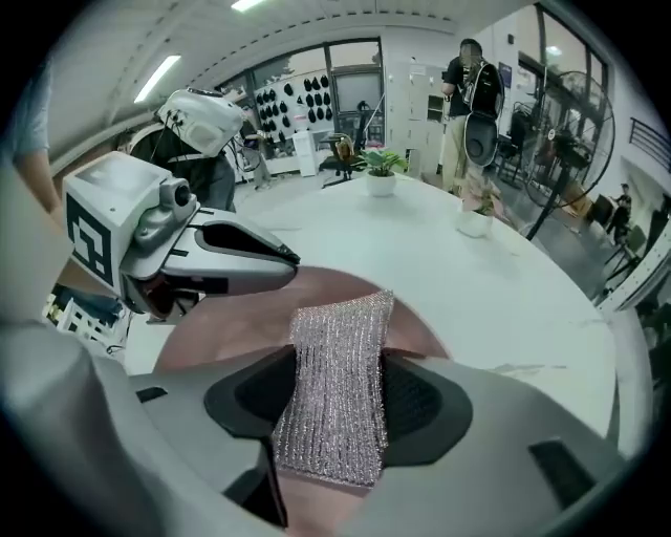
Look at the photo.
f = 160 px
1. From the spot at pixel <193, 257>, how far is the spot at pixel <411, 315>? Measure in centimeters. Roughly is fine. Say it as you would aloud.
seventeen centimetres
2. Distance, the spot at pixel <288, 216> to the spot at pixel <273, 318>? Measure in centimeters. Roughly is fine. Say it as you would aloud.
twenty-one centimetres
3. Quick one: the spot at pixel <344, 189> or the spot at pixel <326, 294>, which is farther out from the camera?
the spot at pixel <344, 189>
4. Is the spot at pixel <301, 185> in excess of 100 centimetres from the lens?
yes
5. Note to self: check how much farther the spot at pixel <273, 318> is from the camera than the spot at pixel <411, 315>. Measure in centimeters. Roughly is fine. Say it as you would aloud.
three centimetres
6. Looking at this photo, is the spot at pixel <193, 257> farther from the camera than the spot at pixel <288, 216>?
no
